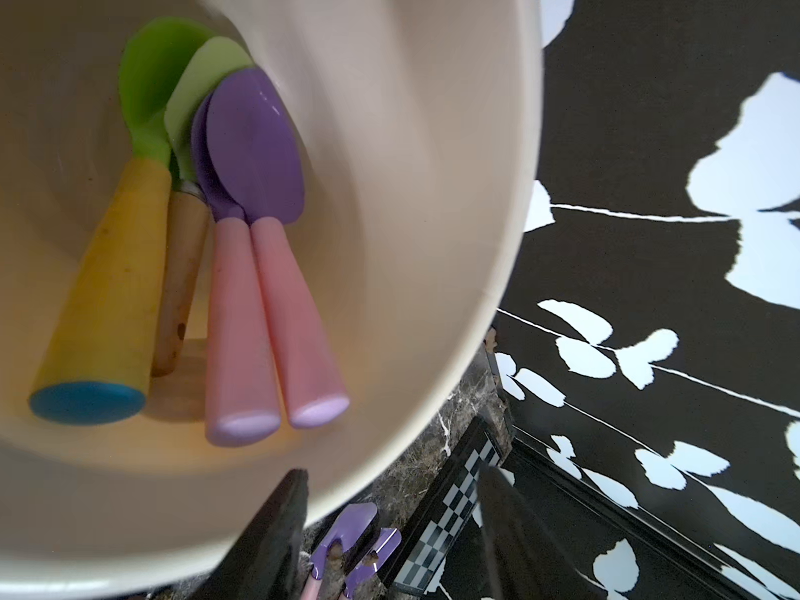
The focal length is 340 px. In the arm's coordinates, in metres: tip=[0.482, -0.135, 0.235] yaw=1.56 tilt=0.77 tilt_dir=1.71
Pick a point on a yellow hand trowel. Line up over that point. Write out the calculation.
Yellow hand trowel: pixel (91, 386)
Going straight down, the gripper lands at: (299, 398)
Error right in the picture ≈ -0.053 m
Error up in the picture ≈ 0.028 m
Picture right, in the arm's axes = (cos(yaw), sin(yaw)) = (cos(1.56), sin(1.56)) = (0.011, 1.000)
Picture up, in the arm's axes = (-sin(yaw), cos(yaw)) = (-1.000, 0.011)
Move = error right · picture right + error up · picture up = -0.053 · (0.011, 1.000) + 0.028 · (-1.000, 0.011) = (-0.029, -0.053) m
Target = tip + move = (0.482, -0.135) + (-0.029, -0.053) = (0.453, -0.188) m
Length of the move = √((-0.029)² + (-0.053)²) = 0.060 m
Lined up before moving (within 0.02 m)? 0.060 ≥ 0.02, so no
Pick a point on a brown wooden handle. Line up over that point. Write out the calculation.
Brown wooden handle: pixel (188, 217)
Going straight down, the gripper lands at: (299, 398)
Error right in the picture ≈ -0.005 m
Error up in the picture ≈ 0.055 m
Picture right, in the arm's axes = (cos(yaw), sin(yaw)) = (cos(1.56), sin(1.56)) = (0.011, 1.000)
Picture up, in the arm's axes = (-sin(yaw), cos(yaw)) = (-1.000, 0.011)
Move = error right · picture right + error up · picture up = -0.005 · (0.011, 1.000) + 0.055 · (-1.000, 0.011) = (-0.055, -0.004) m
Target = tip + move = (0.482, -0.135) + (-0.055, -0.004) = (0.427, -0.139) m
Length of the move = √((-0.055)² + (-0.004)²) = 0.055 m
Lined up before moving (within 0.02 m)? 0.055 ≥ 0.02, so no
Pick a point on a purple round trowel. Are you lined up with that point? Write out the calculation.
Purple round trowel: pixel (251, 144)
Going straight down, the gripper lands at: (299, 398)
Error right in the picture ≈ 0.039 m, after correcting for the viewing angle (in raw pixels, the point is left of the landing spot)
Error up in the picture ≈ 0.086 m
Picture right, in the arm's axes = (cos(yaw), sin(yaw)) = (cos(1.56), sin(1.56)) = (0.011, 1.000)
Picture up, in the arm's axes = (-sin(yaw), cos(yaw)) = (-1.000, 0.011)
Move = error right · picture right + error up · picture up = 0.039 · (0.011, 1.000) + 0.086 · (-1.000, 0.011) = (-0.086, 0.040) m
Target = tip + move = (0.482, -0.135) + (-0.086, 0.040) = (0.396, -0.095) m
Length of the move = √((-0.086)² + 0.040²) = 0.095 m
Lined up (within 0.02 m)? 0.095 ≥ 0.02, so no
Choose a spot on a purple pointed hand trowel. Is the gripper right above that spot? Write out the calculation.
Purple pointed hand trowel: pixel (354, 519)
Going straight down, the gripper lands at: (299, 398)
Error right in the picture ≈ 0.132 m
Error up in the picture ≈ -0.327 m
Picture right, in the arm's axes = (cos(yaw), sin(yaw)) = (cos(1.56), sin(1.56)) = (0.011, 1.000)
Picture up, in the arm's axes = (-sin(yaw), cos(yaw)) = (-1.000, 0.011)
Move = error right · picture right + error up · picture up = 0.132 · (0.011, 1.000) + (-0.327) · (-1.000, 0.011) = (0.328, 0.128) m
Target = tip + move = (0.482, -0.135) + (0.328, 0.128) = (0.810, -0.007) m
Length of the move = √(0.328² + 0.128²) = 0.352 m
Lined up (within 0.02 m)? 0.352 ≥ 0.02, so no
